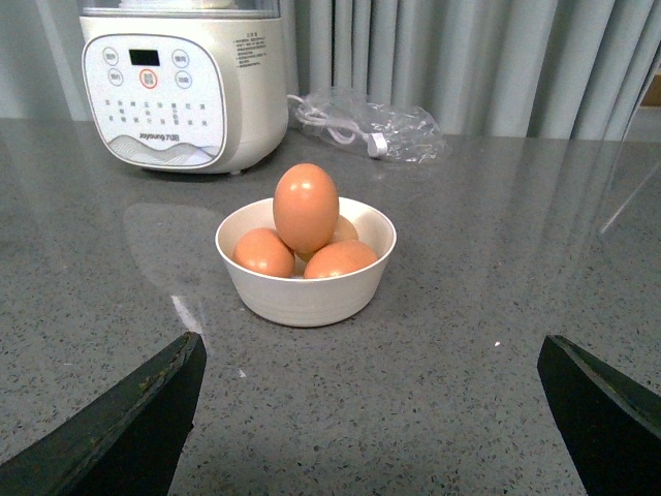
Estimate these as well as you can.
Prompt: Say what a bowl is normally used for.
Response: Holding or serving food

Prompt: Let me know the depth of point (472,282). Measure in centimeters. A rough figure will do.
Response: Point (472,282) sits about 31 centimetres away.

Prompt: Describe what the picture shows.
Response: A white bowl of brownish-orange eggs sits on a speckled dark grey surface between two black gripper fingers, with a white kitchen appliance and a bundled white cable in a clear plastic bag behind it.

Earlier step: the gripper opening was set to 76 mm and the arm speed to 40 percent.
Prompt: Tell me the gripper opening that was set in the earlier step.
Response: The gripper opening was set to 76 mm.

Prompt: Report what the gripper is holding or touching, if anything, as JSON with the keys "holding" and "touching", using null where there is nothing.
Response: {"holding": null, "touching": null}

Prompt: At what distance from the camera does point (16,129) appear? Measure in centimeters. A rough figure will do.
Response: Around 67 centimetres.

